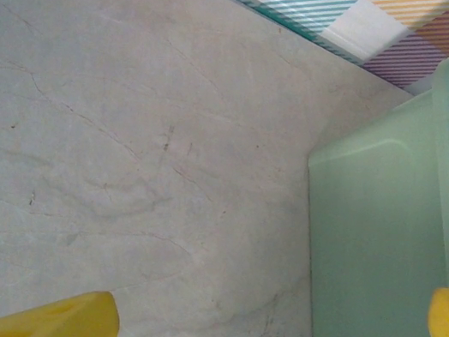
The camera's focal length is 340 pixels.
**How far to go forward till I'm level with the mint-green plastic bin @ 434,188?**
14.1 cm

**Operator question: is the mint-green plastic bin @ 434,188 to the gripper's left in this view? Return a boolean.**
false

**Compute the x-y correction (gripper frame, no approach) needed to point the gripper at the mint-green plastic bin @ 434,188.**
11.6 cm to the right, then 3.6 cm down

